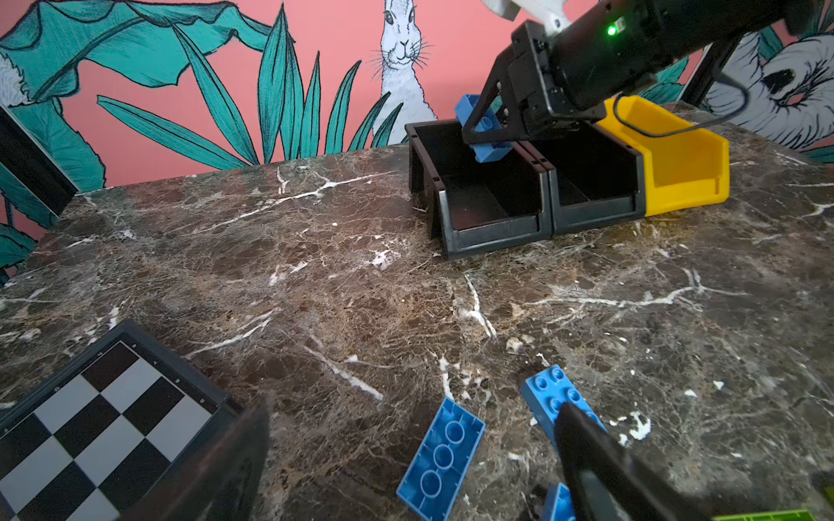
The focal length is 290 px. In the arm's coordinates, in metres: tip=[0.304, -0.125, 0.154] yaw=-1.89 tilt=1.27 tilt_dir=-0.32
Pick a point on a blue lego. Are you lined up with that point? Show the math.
Blue lego: pixel (430, 485)
Where the gripper would land if lowered straight down: (406, 495)
Error right in the picture ~ 0.015 m
Error up in the picture ~ 0.005 m
Picture right, in the arm's axes = (cos(yaw), sin(yaw)) = (cos(-1.89), sin(-1.89)) = (-0.314, -0.949)
Picture up, in the arm's axes = (-sin(yaw), cos(yaw)) = (0.949, -0.314)
Move = error right * picture right + error up * picture up = 0.015 * (-0.314, -0.949) + 0.005 * (0.949, -0.314) = (0.000, -0.016) m
Target = tip + move = (0.304, -0.125) + (0.000, -0.016) = (0.304, -0.141) m
Distance to move = sqrt(0.000**2 + (-0.016)**2) = 0.016 m
Lined up (within 0.02 m)? 0.016 < 0.02, so yes
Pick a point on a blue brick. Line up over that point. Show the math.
Blue brick: pixel (548, 389)
Where the gripper would land if lowered straight down: (406, 495)
Error right in the picture ~ 0.107 m
Error up in the picture ~ 0.058 m
Picture right, in the arm's axes = (cos(yaw), sin(yaw)) = (cos(-1.89), sin(-1.89)) = (-0.314, -0.949)
Picture up, in the arm's axes = (-sin(yaw), cos(yaw)) = (0.949, -0.314)
Move = error right * picture right + error up * picture up = 0.107 * (-0.314, -0.949) + 0.058 * (0.949, -0.314) = (0.021, -0.120) m
Target = tip + move = (0.304, -0.125) + (0.021, -0.120) = (0.325, -0.245) m
Distance to move = sqrt(0.021**2 + (-0.120)**2) = 0.122 m
Lined up before the move (within 0.02 m)? 0.122 >= 0.02, so no
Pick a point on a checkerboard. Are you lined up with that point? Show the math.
Checkerboard: pixel (94, 440)
Where the gripper would land if lowered straight down: (406, 495)
Error right in the picture ~ -0.196 m
Error up in the picture ~ 0.027 m
Picture right, in the arm's axes = (cos(yaw), sin(yaw)) = (cos(-1.89), sin(-1.89)) = (-0.314, -0.949)
Picture up, in the arm's axes = (-sin(yaw), cos(yaw)) = (0.949, -0.314)
Move = error right * picture right + error up * picture up = -0.196 * (-0.314, -0.949) + 0.027 * (0.949, -0.314) = (0.087, 0.178) m
Target = tip + move = (0.304, -0.125) + (0.087, 0.178) = (0.391, 0.053) m
Distance to move = sqrt(0.087**2 + 0.178**2) = 0.198 m
Lined up (within 0.02 m)? 0.198 >= 0.02, so no
